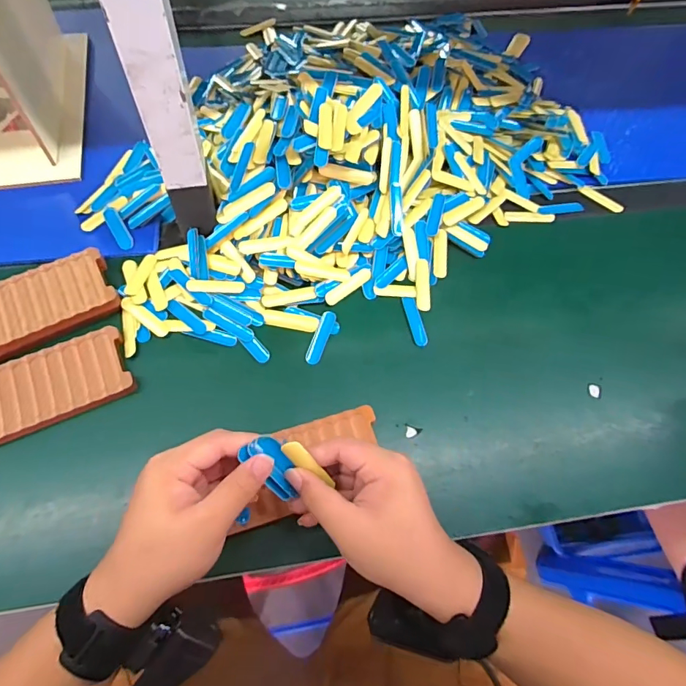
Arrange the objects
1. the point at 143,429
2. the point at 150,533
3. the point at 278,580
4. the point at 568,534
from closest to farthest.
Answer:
the point at 150,533
the point at 143,429
the point at 278,580
the point at 568,534

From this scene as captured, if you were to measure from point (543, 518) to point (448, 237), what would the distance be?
0.320 m

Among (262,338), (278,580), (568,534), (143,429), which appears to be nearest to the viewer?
(143,429)

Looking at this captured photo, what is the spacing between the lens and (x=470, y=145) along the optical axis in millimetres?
589

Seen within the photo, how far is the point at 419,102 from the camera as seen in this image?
564 mm

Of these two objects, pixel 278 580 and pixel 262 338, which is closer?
pixel 262 338

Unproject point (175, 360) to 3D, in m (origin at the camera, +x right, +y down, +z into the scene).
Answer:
(-0.176, 0.019, 0.464)

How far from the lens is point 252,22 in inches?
29.03

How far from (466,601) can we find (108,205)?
0.544 metres

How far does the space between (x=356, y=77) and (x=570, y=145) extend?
0.320m

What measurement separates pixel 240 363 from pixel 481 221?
1.135 feet

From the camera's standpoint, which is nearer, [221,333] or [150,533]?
[150,533]

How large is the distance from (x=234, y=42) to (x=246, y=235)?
439 millimetres

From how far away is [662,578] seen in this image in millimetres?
824

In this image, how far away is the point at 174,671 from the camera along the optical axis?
0.288 meters

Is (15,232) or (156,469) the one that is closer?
(156,469)

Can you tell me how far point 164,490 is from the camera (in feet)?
0.940

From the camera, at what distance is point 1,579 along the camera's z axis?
370 millimetres

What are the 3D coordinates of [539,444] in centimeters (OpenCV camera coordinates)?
(19.5, 10.1, 46.3)

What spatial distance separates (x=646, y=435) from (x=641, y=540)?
893mm

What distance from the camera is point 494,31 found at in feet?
2.528

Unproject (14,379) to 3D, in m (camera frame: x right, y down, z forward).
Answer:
(-0.325, 0.036, 0.430)

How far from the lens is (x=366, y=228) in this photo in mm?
527
